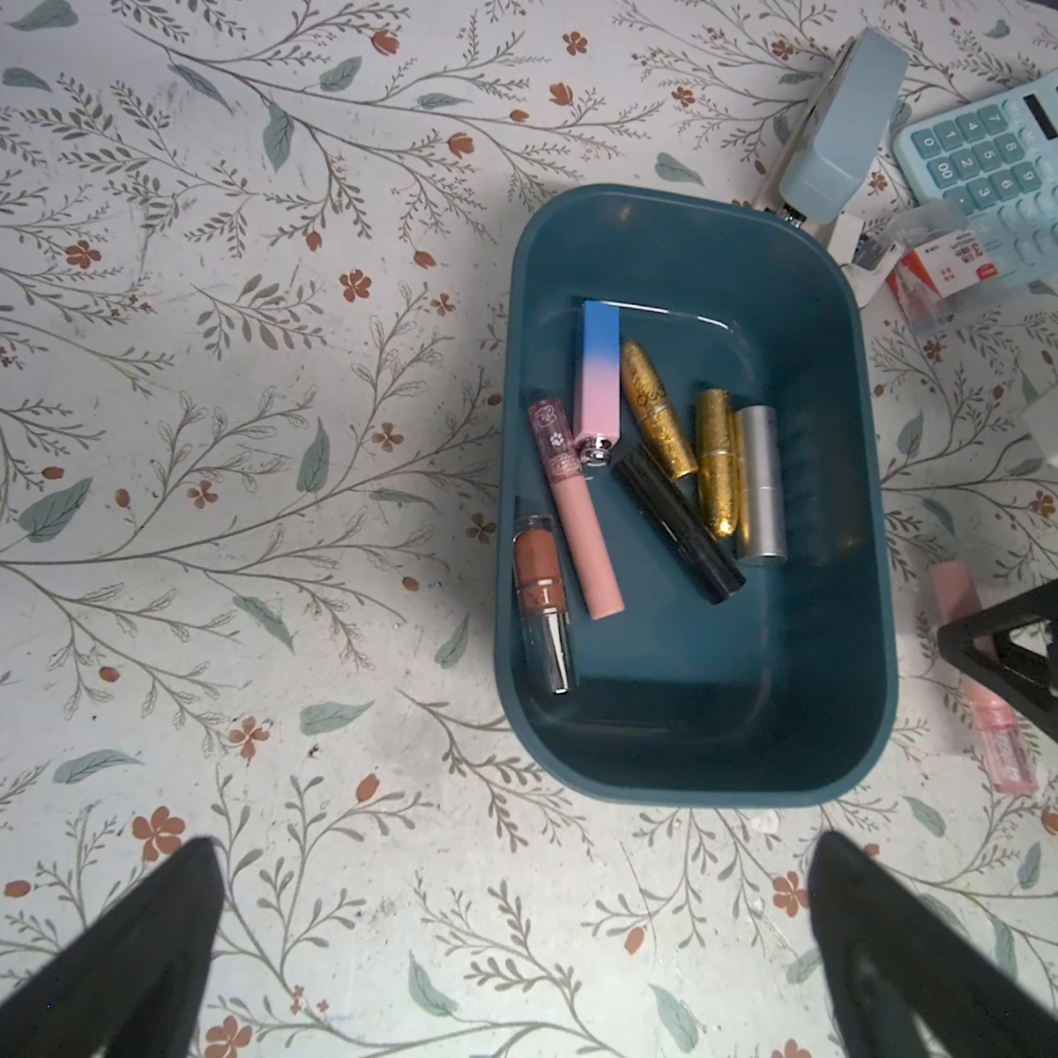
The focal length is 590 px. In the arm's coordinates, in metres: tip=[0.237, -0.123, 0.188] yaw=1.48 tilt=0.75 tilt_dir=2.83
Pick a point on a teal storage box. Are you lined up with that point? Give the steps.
Teal storage box: pixel (689, 706)
Going straight down, the gripper lands at: (433, 760)
Offset right in the picture ≈ 0.122 m
Offset up in the picture ≈ 0.021 m
Picture right, in the arm's axes = (cos(yaw), sin(yaw)) = (cos(1.48), sin(1.48)) = (0.091, 0.996)
Picture up, in the arm's axes = (-sin(yaw), cos(yaw)) = (-0.996, 0.091)
Move = offset right × picture right + offset up × picture up = 0.122 × (0.091, 0.996) + 0.021 × (-0.996, 0.091) = (-0.010, 0.123) m
Target = tip + move = (0.237, -0.123) + (-0.010, 0.123) = (0.227, 0.000) m
Length of the move = √((-0.010)² + 0.123²) = 0.123 m
Lined up (within 0.02 m)? 0.123 ≥ 0.02, so no
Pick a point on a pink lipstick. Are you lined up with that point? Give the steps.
Pink lipstick: pixel (954, 592)
Going straight down, the gripper lands at: (433, 760)
Offset right in the picture ≈ 0.266 m
Offset up in the picture ≈ 0.072 m
Picture right, in the arm's axes = (cos(yaw), sin(yaw)) = (cos(1.48), sin(1.48)) = (0.091, 0.996)
Picture up, in the arm's axes = (-sin(yaw), cos(yaw)) = (-0.996, 0.091)
Move = offset right × picture right + offset up × picture up = 0.266 × (0.091, 0.996) + 0.072 × (-0.996, 0.091) = (-0.048, 0.271) m
Target = tip + move = (0.237, -0.123) + (-0.048, 0.271) = (0.189, 0.148) m
Length of the move = √((-0.048)² + 0.271²) = 0.275 m
Lined up (within 0.02 m)? 0.275 ≥ 0.02, so no
